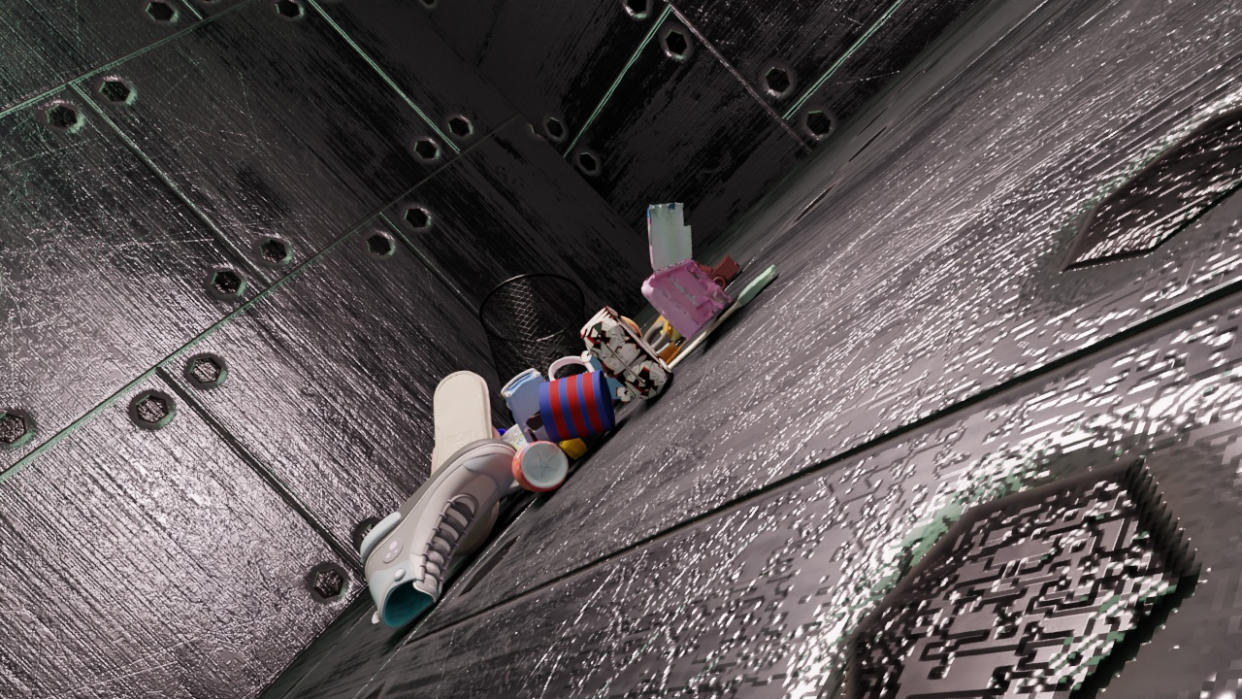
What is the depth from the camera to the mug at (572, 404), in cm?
108.7
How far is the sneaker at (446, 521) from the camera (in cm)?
112.1
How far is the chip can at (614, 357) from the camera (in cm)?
133.3
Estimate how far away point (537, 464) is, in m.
1.071
